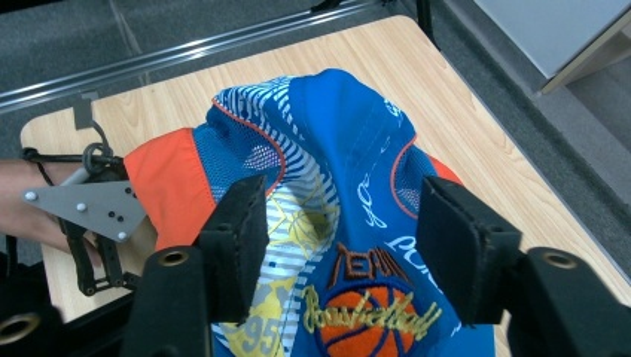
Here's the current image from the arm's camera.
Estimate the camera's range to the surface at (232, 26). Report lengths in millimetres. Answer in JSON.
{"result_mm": 1349}

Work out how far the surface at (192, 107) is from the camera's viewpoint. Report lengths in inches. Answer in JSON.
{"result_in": 17.3}

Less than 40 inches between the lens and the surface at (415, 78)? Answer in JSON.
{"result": true}

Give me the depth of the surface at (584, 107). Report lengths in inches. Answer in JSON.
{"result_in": 52.8}

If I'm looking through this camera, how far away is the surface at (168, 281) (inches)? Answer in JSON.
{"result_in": 2.4}

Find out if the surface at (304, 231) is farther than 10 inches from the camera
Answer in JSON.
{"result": false}

